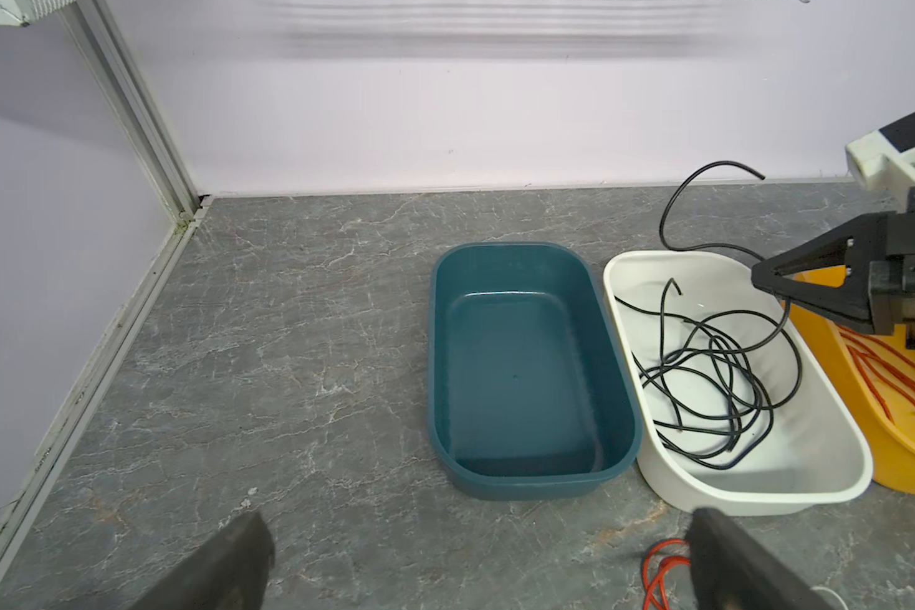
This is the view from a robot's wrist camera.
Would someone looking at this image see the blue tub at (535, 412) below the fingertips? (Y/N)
N
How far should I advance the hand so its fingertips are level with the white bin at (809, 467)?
18.9 cm
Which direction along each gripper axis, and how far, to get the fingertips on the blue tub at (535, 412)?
6.4 cm to the right; 17.6 cm down; 24.5 cm forward
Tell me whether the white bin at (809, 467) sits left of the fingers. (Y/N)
N
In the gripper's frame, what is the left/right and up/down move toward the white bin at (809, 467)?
28.4 cm to the right; 18.5 cm down
